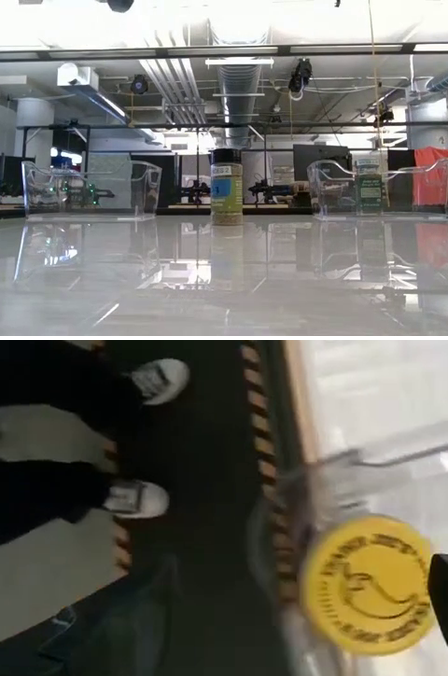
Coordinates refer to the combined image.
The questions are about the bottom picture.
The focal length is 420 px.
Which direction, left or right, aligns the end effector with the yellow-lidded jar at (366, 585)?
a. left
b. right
b

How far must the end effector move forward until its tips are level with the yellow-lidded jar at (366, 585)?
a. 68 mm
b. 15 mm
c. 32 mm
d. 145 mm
c

